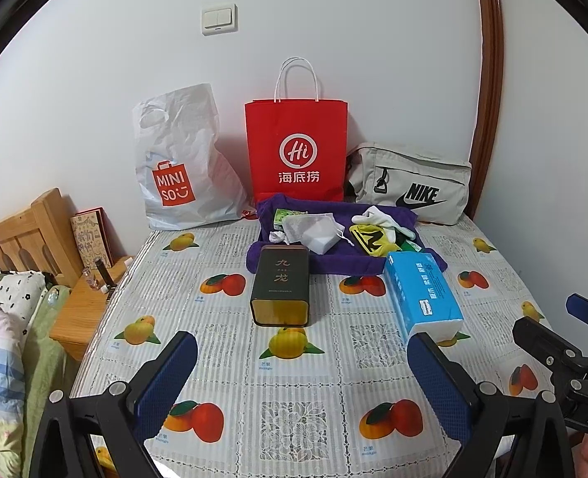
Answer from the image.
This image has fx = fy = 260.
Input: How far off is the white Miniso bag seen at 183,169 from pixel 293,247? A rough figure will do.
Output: Approx. 28 centimeters
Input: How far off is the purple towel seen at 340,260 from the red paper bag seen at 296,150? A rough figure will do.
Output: Approx. 28 centimeters
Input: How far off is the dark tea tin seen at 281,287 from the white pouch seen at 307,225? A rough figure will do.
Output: Approx. 19 centimeters
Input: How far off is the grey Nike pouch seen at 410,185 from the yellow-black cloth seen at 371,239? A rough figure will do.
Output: Approx. 21 centimeters
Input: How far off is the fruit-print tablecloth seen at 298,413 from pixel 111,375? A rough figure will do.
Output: Approx. 28 centimeters
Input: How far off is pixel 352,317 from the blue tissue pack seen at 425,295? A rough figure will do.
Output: Approx. 12 centimeters
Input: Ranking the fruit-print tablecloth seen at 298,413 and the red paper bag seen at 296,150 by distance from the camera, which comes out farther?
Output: The red paper bag
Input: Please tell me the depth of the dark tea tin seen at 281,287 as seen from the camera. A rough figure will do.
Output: Approx. 34 centimeters
